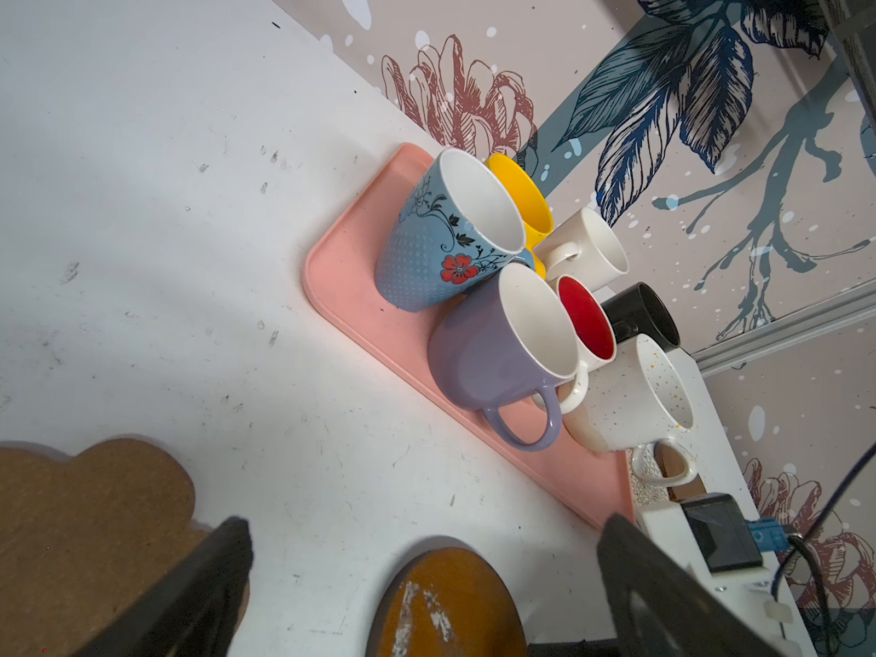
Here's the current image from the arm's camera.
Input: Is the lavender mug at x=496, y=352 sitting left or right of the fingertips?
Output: right
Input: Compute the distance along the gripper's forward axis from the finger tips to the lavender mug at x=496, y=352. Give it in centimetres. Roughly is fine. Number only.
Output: 15
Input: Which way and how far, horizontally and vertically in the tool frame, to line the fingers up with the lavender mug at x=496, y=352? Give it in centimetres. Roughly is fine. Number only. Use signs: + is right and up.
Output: [5, -4]
